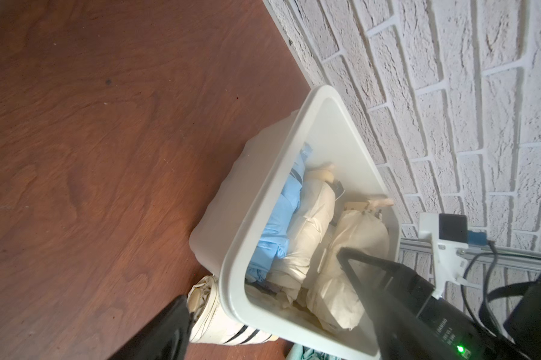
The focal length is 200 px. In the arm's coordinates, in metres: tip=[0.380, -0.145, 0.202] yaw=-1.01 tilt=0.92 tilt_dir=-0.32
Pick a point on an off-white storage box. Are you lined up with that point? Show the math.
Off-white storage box: pixel (335, 136)
Going straight down, the gripper lands at: (235, 276)
Offset right in the picture ~ 0.153 m
Offset up in the picture ~ 0.118 m
Picture right, in the arm's axes = (cos(yaw), sin(yaw)) = (cos(-1.01), sin(-1.01)) = (0.532, -0.847)
Picture up, in the arm's axes = (-sin(yaw), cos(yaw)) = (0.847, 0.532)
Move = offset right * picture right + offset up * picture up = 0.153 * (0.532, -0.847) + 0.118 * (0.847, 0.532) = (0.181, -0.067) m
Goal = tip + move = (0.380, -0.145) + (0.181, -0.067) = (0.561, -0.212) m
Distance to move = sqrt(0.181**2 + (-0.067)**2) = 0.193 m
Lined up (within 0.02 m)? 0.193 >= 0.02, so no
